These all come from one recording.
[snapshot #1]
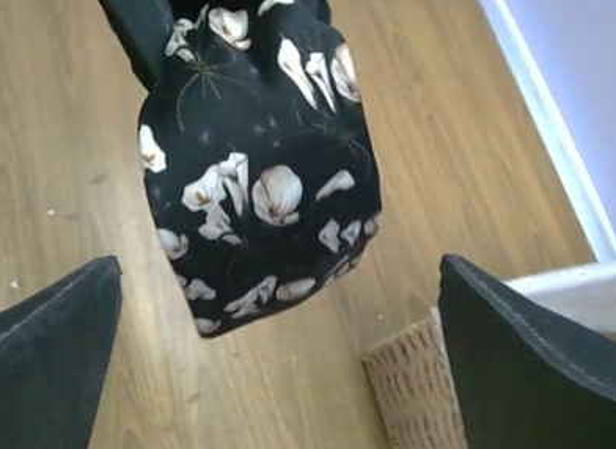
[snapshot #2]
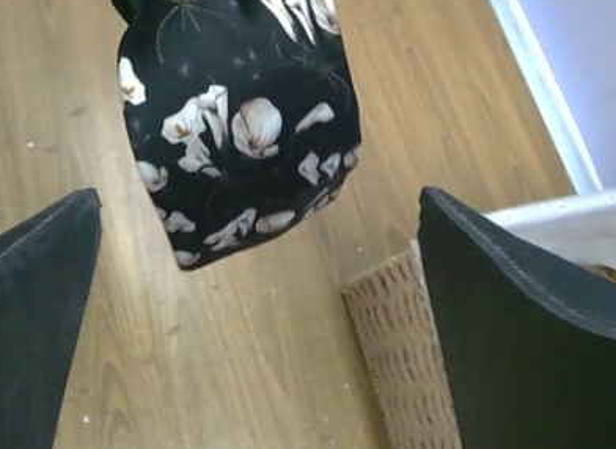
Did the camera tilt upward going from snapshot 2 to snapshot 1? Yes.
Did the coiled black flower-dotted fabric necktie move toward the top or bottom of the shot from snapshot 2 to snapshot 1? Bottom.
